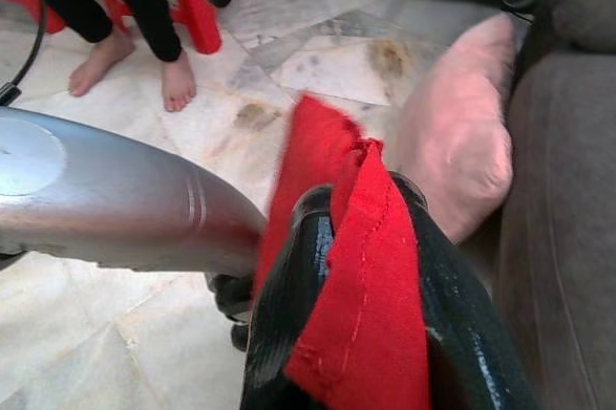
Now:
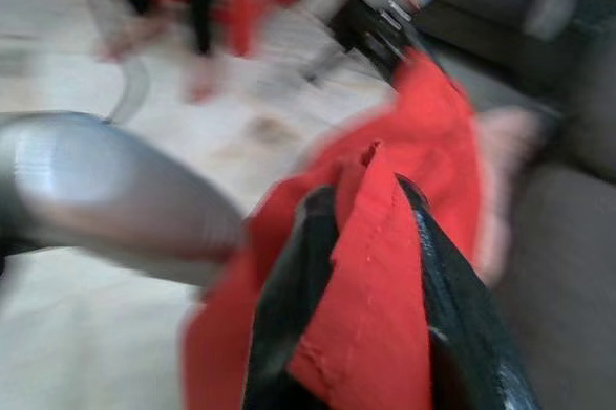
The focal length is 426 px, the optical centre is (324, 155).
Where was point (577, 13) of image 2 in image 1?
out of view
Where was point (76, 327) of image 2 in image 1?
[117, 355]
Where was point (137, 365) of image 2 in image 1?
[186, 376]
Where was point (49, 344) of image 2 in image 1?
[96, 377]
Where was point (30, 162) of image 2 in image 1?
out of view
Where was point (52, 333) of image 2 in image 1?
[96, 366]
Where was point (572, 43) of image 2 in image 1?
out of view
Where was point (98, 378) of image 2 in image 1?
[151, 398]
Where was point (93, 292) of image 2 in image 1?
[125, 316]
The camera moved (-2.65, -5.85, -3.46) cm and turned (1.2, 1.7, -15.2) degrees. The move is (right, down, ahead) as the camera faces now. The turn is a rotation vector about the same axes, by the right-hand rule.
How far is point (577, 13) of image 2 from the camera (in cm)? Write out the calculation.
Match in image 1: out of view, so can't triangulate
Depth ≈ 84.4 cm
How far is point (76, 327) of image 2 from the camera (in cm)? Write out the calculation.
Match in image 1: (117, 355)
Lens distortion: small
Without the rotation = (117, 355) rotated by (-1.2, -1.7, 15.2) degrees = (51, 305)
Disparity in x = 51 - 76 = -25 px
Pixels from centre = 51 - 324 = -273 px
Depth = (focal length * move right - pixels from centre * move ahead) / disparity = (426 * (-2.65) - (-273) * (-3.46)) / (-25) = (-1128.9 - 944.58) / (-25) = -2073.48 / (-25) = 82.9 cm
